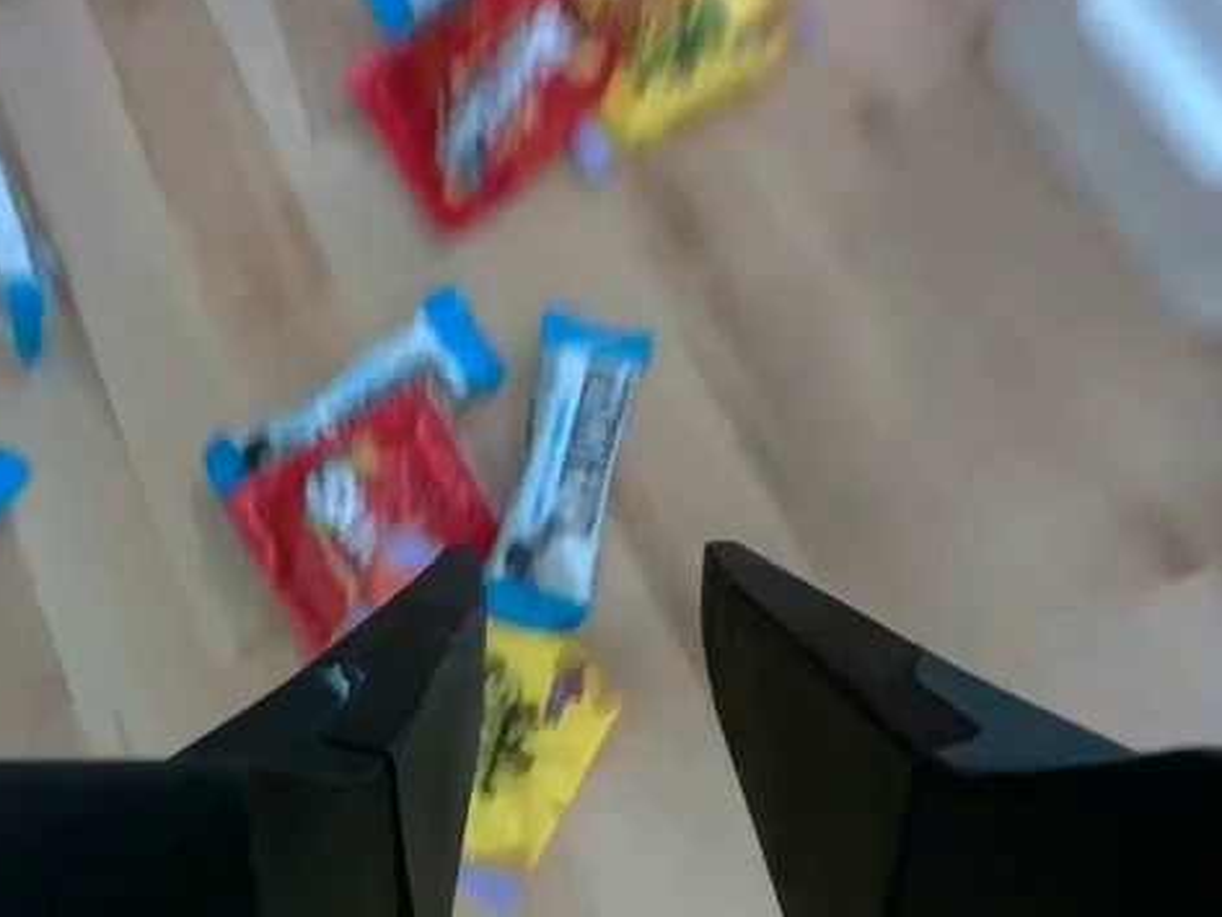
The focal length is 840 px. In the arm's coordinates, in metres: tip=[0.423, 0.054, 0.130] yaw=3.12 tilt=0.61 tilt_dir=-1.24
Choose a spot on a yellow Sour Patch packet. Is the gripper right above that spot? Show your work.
Yellow Sour Patch packet: pixel (552, 705)
Spot straight below the gripper: (681, 608)
Gap right in the picture ≈ -0.035 m
Gap up in the picture ≈ -0.027 m
Picture right, in the arm's axes = (cos(yaw), sin(yaw)) = (cos(3.12), sin(3.12)) = (-1.000, 0.022)
Picture up, in the arm's axes = (-sin(yaw), cos(yaw)) = (-0.022, -1.000)
Move = gap right · picture right + gap up · picture up = -0.035 · (-1.000, 0.022) + (-0.027) · (-0.022, -1.000) = (0.036, 0.026) m
Target = tip + move = (0.423, 0.054) + (0.036, 0.026) = (0.459, 0.080) m
Length of the move = √(0.036² + 0.026²) = 0.044 m
Lined up (within 0.02 m)? 0.044 ≥ 0.02, so no
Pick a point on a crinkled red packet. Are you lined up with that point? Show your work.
Crinkled red packet: pixel (350, 511)
Spot straight below the gripper: (681, 608)
Gap right in the picture ≈ -0.093 m
Gap up in the picture ≈ 0.027 m
Picture right, in the arm's axes = (cos(yaw), sin(yaw)) = (cos(3.12), sin(3.12)) = (-1.000, 0.022)
Picture up, in the arm's axes = (-sin(yaw), cos(yaw)) = (-0.022, -1.000)
Move = gap right · picture right + gap up · picture up = -0.093 · (-1.000, 0.022) + 0.027 · (-0.022, -1.000) = (0.092, -0.029) m
Target = tip + move = (0.423, 0.054) + (0.092, -0.029) = (0.515, 0.025) m
Length of the move = √(0.092² + (-0.029)²) = 0.096 m
Lined up (within 0.02 m)? 0.096 ≥ 0.02, so no
